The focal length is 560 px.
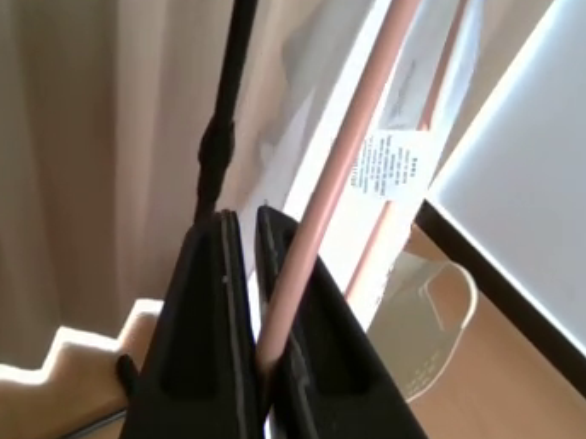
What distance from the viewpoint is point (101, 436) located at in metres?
1.12

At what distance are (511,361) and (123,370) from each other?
3.321 ft

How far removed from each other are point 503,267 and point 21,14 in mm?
1346

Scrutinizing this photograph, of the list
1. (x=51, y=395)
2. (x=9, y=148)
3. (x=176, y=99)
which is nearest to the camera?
(x=9, y=148)

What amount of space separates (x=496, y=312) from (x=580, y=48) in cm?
71.8

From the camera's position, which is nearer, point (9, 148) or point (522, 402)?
point (9, 148)

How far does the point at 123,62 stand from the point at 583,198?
1.11 meters

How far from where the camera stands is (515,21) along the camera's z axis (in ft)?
4.21

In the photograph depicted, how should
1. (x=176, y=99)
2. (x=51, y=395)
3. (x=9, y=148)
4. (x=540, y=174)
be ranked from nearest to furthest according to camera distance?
(x=9, y=148)
(x=176, y=99)
(x=51, y=395)
(x=540, y=174)

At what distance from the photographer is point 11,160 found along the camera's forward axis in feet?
2.53

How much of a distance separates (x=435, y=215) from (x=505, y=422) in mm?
606

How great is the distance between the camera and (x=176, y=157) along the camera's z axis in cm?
102.0

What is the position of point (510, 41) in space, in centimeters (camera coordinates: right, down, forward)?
(46.3, -38.7, 133.2)

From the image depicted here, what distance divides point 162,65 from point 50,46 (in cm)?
20.3

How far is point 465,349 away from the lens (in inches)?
60.90

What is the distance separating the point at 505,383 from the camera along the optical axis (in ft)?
4.93

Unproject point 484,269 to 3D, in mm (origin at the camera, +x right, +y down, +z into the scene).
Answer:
(520, 141, 1643)

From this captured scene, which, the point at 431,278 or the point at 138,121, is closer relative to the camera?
the point at 138,121

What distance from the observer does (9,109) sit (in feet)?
2.38

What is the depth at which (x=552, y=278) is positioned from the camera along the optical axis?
1.50 meters

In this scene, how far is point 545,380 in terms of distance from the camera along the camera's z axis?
60.82 inches

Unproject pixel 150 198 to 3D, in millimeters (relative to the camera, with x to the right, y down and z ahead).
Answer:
(-284, -44, 1088)
